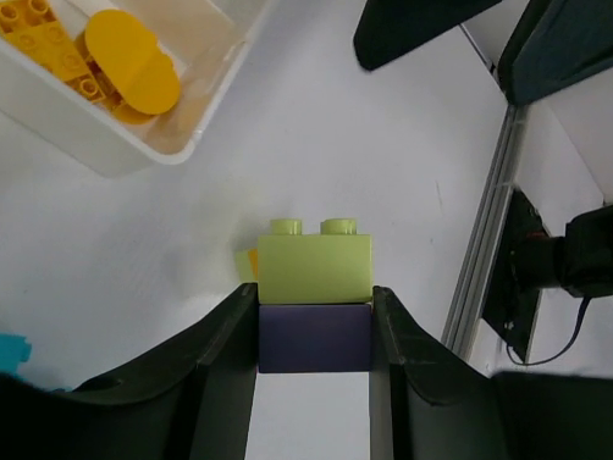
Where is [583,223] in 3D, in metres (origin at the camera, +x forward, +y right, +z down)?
(0.512, 0.304, -0.007)

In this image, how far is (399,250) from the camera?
1.545 feet

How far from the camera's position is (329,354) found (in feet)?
0.436

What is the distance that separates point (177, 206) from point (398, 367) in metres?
0.271

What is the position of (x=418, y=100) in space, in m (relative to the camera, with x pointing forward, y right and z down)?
(0.524, 0.122, -0.141)

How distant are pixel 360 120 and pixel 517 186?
0.281 m

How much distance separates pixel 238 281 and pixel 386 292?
229mm

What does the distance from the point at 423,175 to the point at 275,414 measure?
11.47 inches

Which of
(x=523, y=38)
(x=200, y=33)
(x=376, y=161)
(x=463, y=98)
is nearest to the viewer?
(x=523, y=38)

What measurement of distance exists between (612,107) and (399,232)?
44.7cm

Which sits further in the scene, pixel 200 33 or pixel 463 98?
pixel 463 98

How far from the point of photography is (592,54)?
113 millimetres

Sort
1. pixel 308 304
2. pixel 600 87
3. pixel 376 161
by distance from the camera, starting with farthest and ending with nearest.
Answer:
pixel 600 87, pixel 376 161, pixel 308 304

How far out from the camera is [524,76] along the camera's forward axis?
109 mm

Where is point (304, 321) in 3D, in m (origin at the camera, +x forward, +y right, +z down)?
(0.132, 0.000, 0.025)

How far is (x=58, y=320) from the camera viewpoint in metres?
0.275

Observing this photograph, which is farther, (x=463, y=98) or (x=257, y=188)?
(x=463, y=98)

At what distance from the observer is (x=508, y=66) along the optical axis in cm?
10.8

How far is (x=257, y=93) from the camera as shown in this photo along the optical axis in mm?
386

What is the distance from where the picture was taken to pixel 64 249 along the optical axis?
0.282 metres

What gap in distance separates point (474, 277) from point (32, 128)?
1.490 feet

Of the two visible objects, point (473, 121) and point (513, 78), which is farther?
point (473, 121)

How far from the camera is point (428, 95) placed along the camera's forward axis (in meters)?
0.537
